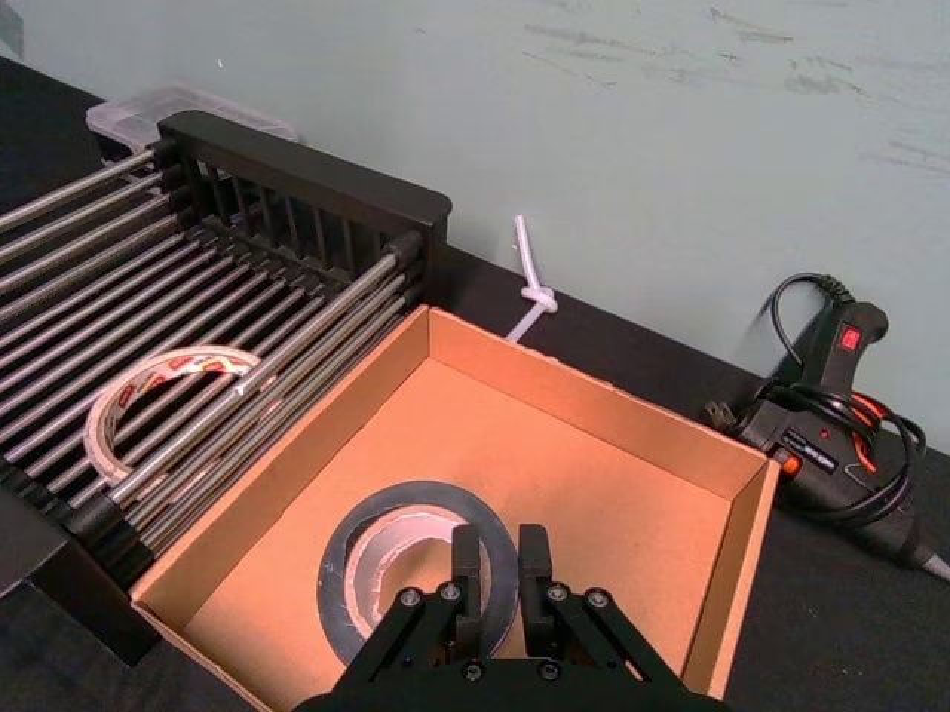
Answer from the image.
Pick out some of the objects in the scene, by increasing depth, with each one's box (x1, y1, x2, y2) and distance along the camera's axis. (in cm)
- cardboard box: [132, 307, 778, 711]; 29.3 cm
- pink tape roll: [83, 346, 260, 485]; 29.6 cm
- black metal dish rack: [0, 111, 451, 663]; 36.2 cm
- white plastic hook: [506, 214, 558, 343]; 38.4 cm
- clear plastic container: [86, 83, 298, 154]; 45.4 cm

